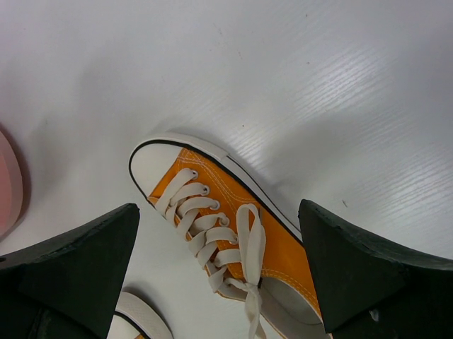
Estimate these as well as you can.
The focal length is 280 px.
Are the gripper and the orange shoe at [248, 246] aligned to within 4 centimeters?
no
Estimate how far the pink board at [11, 194] sits to the left or right of the gripper tips. [cm] Roughly is fine. Digits only. Positive means left.
28
